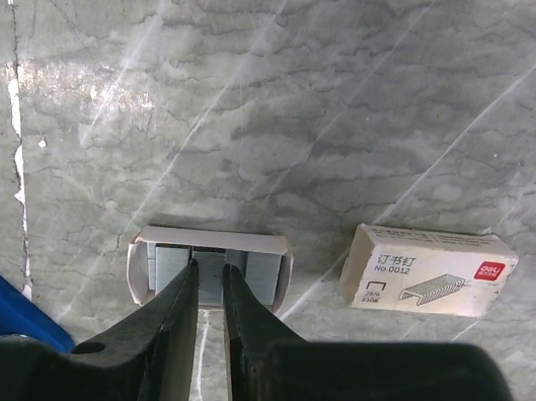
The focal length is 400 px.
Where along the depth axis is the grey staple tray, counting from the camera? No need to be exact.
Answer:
About 14 cm.
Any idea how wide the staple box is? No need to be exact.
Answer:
About 3 cm.
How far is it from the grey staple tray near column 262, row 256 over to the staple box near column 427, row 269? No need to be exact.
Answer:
About 6 cm.
